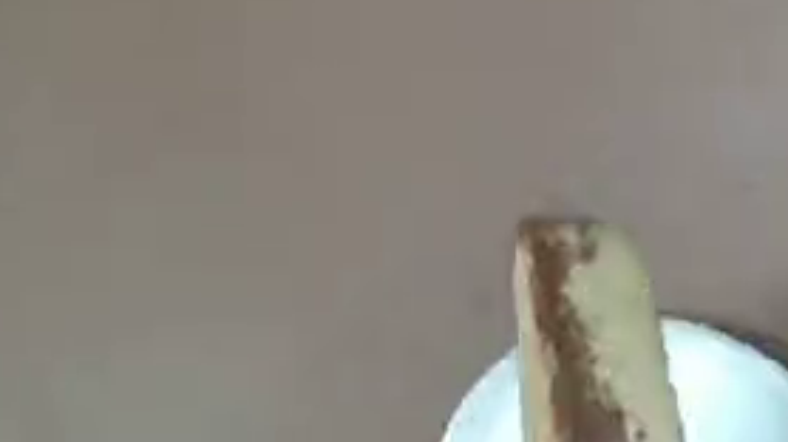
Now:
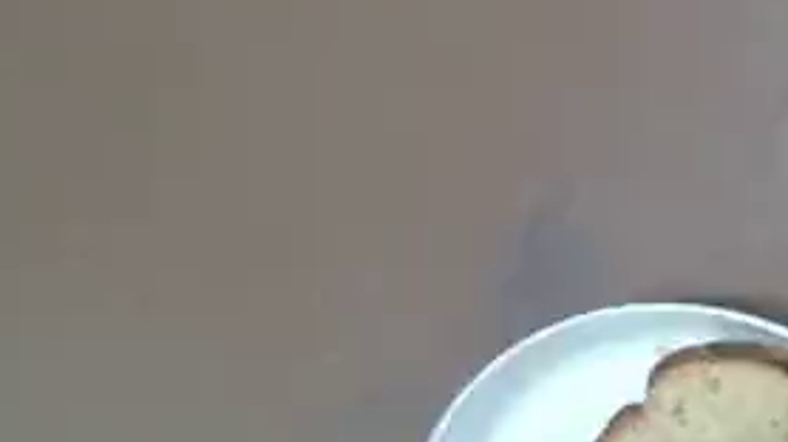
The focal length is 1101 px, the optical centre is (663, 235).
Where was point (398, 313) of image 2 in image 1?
[411, 270]
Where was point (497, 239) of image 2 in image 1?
[502, 233]
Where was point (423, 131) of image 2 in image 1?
[457, 135]
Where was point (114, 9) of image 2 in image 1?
out of view
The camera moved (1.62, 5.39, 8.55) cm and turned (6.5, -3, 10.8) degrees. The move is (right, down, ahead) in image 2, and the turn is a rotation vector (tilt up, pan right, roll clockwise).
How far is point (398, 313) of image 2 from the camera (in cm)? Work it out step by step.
Same point in image 1: (411, 270)
Lens distortion: small
Corrected for the turn = (411, 270) rotated by (-6.5, 3, -10.8) degrees = (491, 436)
Parallax in y = 436 − 313 = 123 px
Pixels from centre = 436 − 235 = 201 px
Depth = (focal length × move down − pixels from centre × move ahead) ÷ parallax = (1101 × 5.39 − 201 × 8.55) ÷ 123 = (5934.39 − 1718.55) ÷ 123 = 4215.84 ÷ 123 = 34.3 cm
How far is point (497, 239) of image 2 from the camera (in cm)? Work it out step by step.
Same point in image 1: (502, 233)
Lens distortion: small
Corrected for the turn = (502, 233) rotated by (-6.5, 3, -10.8) degrees = (573, 382)
Parallax in y = 382 − 239 = 143 px
Pixels from centre = 382 − 235 = 147 px
Depth = (focal length × move down − pixels from centre × move ahead) ÷ parallax = (1101 × 5.39 − 147 × 8.55) ÷ 143 = (5934.39 − 1256.85) ÷ 143 = 4677.54 ÷ 143 = 32.7 cm
